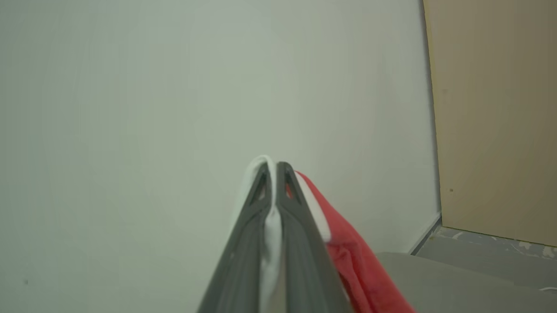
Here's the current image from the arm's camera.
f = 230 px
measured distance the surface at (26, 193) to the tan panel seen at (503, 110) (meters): 1.342
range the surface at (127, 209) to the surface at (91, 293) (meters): 0.139
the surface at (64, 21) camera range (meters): 0.327
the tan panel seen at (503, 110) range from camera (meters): 0.860
